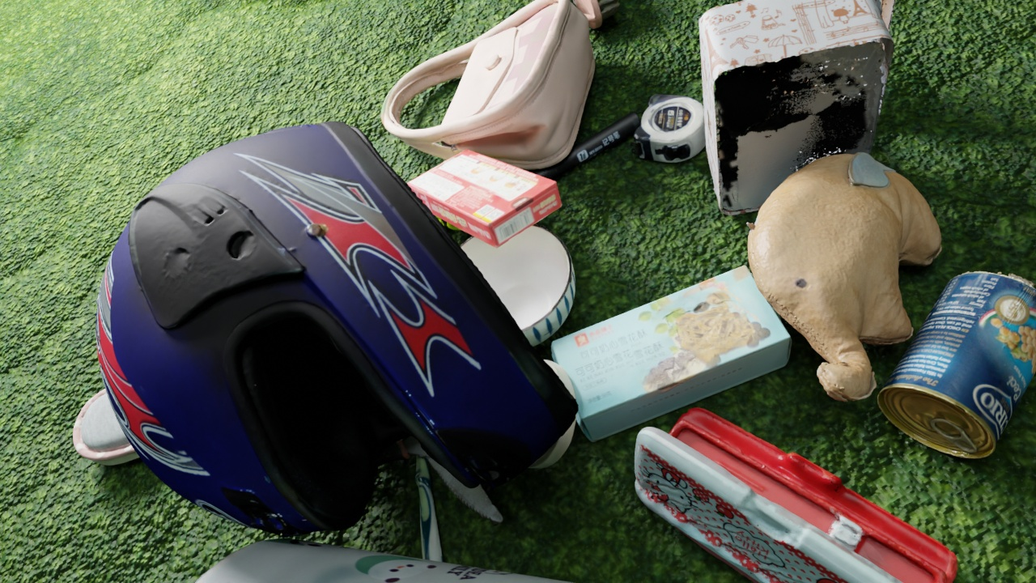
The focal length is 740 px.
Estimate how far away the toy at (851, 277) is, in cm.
55.8
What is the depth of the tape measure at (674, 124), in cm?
72.8
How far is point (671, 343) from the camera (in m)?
0.565
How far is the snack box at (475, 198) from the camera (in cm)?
68.1
